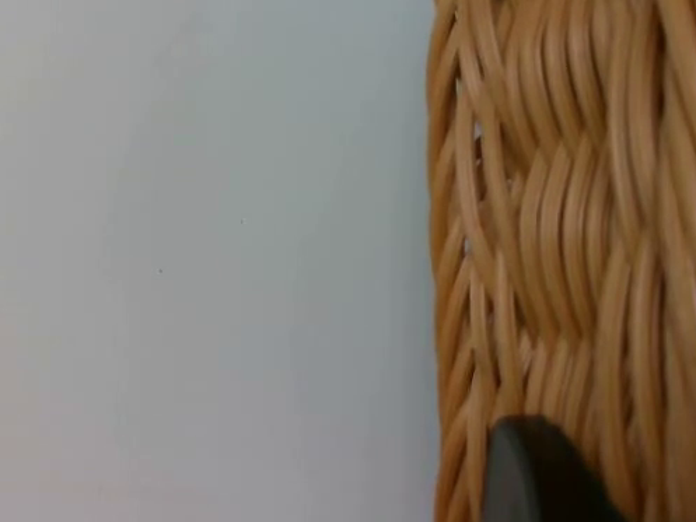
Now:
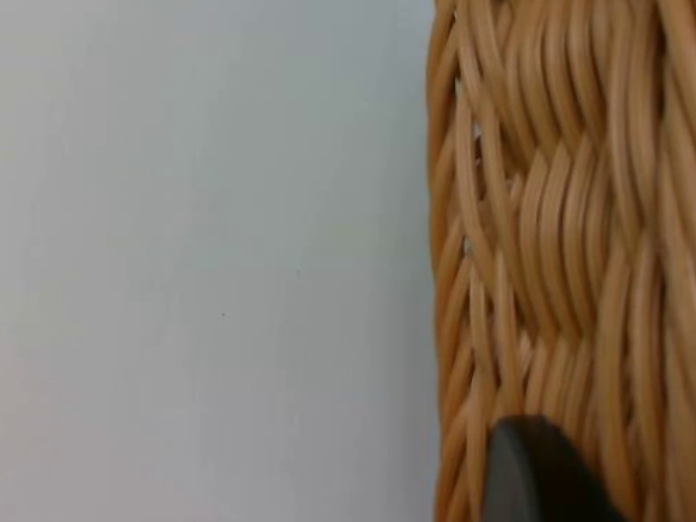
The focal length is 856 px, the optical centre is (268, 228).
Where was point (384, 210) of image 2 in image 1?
[339, 150]
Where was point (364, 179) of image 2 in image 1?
[316, 118]
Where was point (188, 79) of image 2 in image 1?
[113, 16]
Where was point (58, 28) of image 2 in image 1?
out of view
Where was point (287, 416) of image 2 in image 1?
[239, 372]
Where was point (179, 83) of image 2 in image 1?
[104, 21]
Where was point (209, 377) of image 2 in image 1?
[151, 336]
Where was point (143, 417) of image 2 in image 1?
[80, 382]
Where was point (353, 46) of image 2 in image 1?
out of view
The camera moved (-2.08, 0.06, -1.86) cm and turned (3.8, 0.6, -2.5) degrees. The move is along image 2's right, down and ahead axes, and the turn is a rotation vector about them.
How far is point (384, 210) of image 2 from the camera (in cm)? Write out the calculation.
Same point in image 1: (339, 150)
Lens distortion: small
Without the rotation = (339, 150) rotated by (-3.8, -0.6, 2.5) degrees = (332, 210)
Disparity in x = 332 - 384 = -52 px
Pixels from centre = 332 - 268 = 64 px
Depth = (focal length · move right - pixels from centre · move ahead) / disparity = (856 · (-2.08) - 64 · (-1.86)) / (-52) = (-1780.48 - (-119.04)) / (-52) = -1661.44 / (-52) = 32.0 cm
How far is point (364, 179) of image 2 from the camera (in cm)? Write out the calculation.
Same point in image 1: (316, 118)
Lens distortion: small
Without the rotation = (316, 118) rotated by (-3.8, -0.6, 2.5) degrees = (310, 177)
Disparity in x = 310 - 364 = -54 px
Pixels from centre = 310 - 268 = 42 px
Depth = (focal length · move right - pixels from centre · move ahead) / disparity = (856 · (-2.08) - 42 · (-1.86)) / (-54) = (-1780.48 - (-78.12)) / (-54) = -1702.36 / (-54) = 31.5 cm
